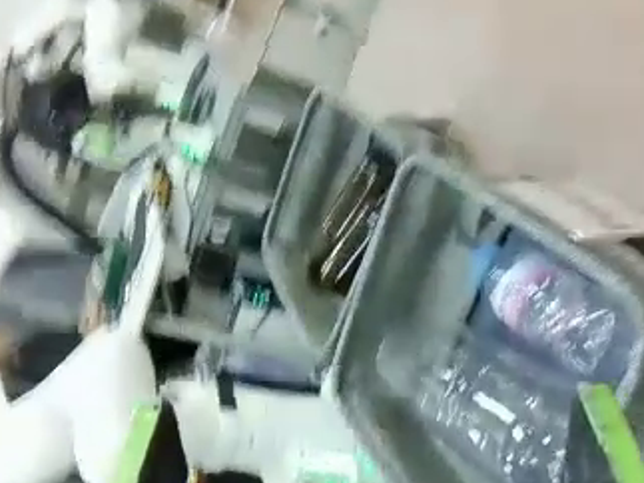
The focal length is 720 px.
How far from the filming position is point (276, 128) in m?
2.359

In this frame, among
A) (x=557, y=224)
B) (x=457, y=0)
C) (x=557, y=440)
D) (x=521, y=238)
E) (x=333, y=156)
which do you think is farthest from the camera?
(x=333, y=156)

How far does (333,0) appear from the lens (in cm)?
212.8

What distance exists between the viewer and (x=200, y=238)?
2.495 m

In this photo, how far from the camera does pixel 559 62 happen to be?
0.574 m

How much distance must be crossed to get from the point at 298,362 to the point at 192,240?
0.590m

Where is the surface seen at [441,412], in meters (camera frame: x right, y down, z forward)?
(0.099, 0.143, 0.588)

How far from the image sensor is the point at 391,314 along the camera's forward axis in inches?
24.16

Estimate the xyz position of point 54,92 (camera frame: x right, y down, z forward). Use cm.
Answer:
(-30.0, -16.4, 76.1)

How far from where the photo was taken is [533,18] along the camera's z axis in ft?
2.046

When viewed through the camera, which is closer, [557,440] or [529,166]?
[557,440]

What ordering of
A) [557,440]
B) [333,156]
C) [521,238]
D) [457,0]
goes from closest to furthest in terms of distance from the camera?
[557,440] < [521,238] < [457,0] < [333,156]

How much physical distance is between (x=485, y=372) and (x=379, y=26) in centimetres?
55.8

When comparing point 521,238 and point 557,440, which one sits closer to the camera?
point 557,440

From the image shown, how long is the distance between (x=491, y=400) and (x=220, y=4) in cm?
203.8

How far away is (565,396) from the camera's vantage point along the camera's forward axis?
0.471 meters

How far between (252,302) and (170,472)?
8.097ft

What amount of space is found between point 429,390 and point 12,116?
536 millimetres

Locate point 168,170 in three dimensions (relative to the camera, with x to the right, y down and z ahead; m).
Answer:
(-0.555, -0.253, 2.565)

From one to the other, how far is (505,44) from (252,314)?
2.014 metres

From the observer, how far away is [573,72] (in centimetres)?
55.4

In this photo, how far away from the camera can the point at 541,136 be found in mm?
577
